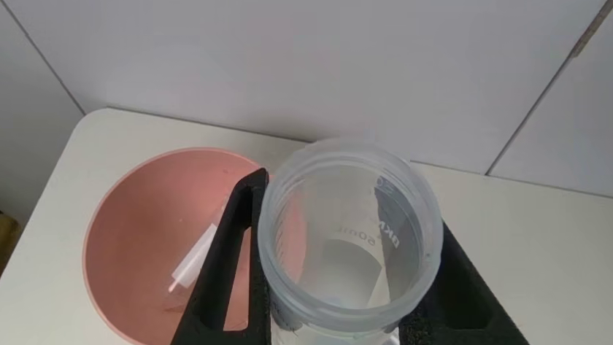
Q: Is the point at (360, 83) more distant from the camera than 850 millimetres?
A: no
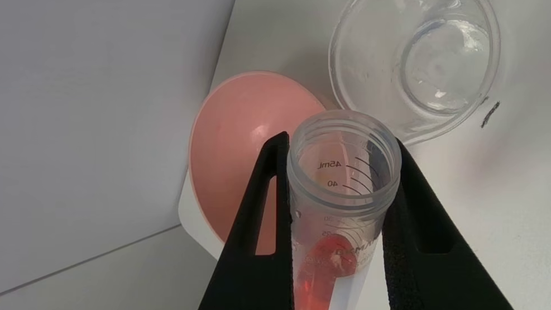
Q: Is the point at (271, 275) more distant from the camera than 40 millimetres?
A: yes
